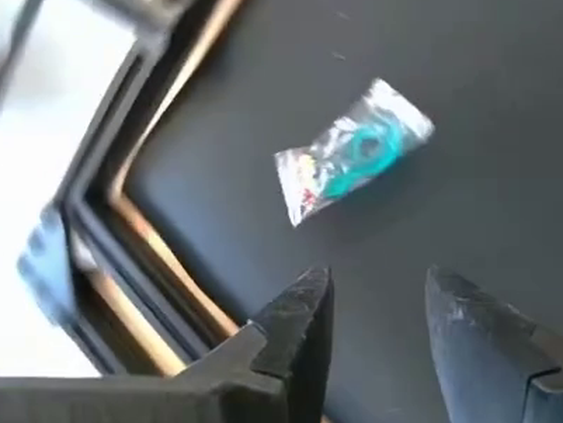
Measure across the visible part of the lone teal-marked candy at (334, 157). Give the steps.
Real size: about 7.4 cm
Edges: (284, 194), (411, 102)
Apparent size = sqrt((411 - 284)^2 + (194 - 102)^2) = 157 px
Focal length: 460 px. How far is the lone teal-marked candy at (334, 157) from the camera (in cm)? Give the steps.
Depth = focal length * real size / apparent size = 460 * 7.4 / 157 = 21.7 cm
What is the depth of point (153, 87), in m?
0.250
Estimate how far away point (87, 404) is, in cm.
3.4
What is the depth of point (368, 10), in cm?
21.0
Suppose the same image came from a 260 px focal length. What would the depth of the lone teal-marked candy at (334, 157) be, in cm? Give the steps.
Depth = focal length * real size / apparent size = 260 * 7.4 / 157 = 12.3 cm
